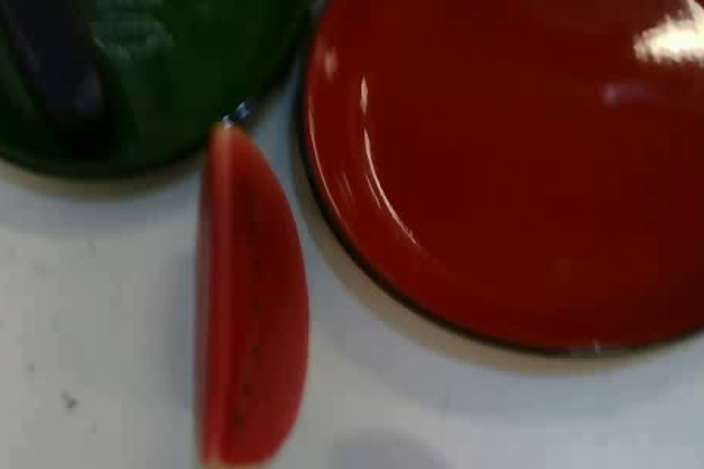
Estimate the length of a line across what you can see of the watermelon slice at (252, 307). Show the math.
True span: about 14.2 cm
Edge pixels: (250, 467), (255, 144)
Apparent span = sqrt((255 - 250)^2 + (467 - 144)^2) = 323 px
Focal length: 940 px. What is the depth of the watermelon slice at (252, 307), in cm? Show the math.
Distance = focal length * true span / apparent span = 940 * 14.2 / 323 = 41.3 cm
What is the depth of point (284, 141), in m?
0.482
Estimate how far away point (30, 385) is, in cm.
48.5
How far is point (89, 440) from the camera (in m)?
0.472
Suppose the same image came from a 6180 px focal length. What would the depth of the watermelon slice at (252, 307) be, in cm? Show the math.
Distance = focal length * true span / apparent span = 6180 * 14.2 / 323 = 271.7 cm
